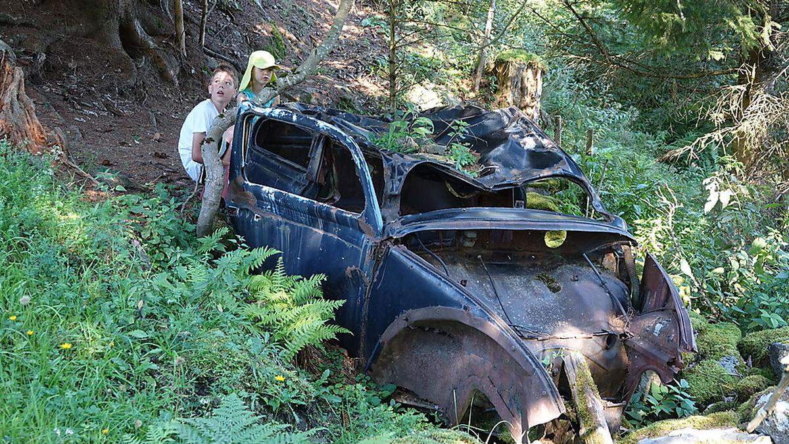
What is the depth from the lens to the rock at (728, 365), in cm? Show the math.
Opposite edges: (717, 363), (740, 363)
Actual size parallel to the image plane: about 18.3 cm
Apparent size = 740 - 717 = 23 px
Focal length: about 610 px
Distance from the camera = focal length * actual size / apparent size = 610 * 18.3 / 23 = 485.3 cm
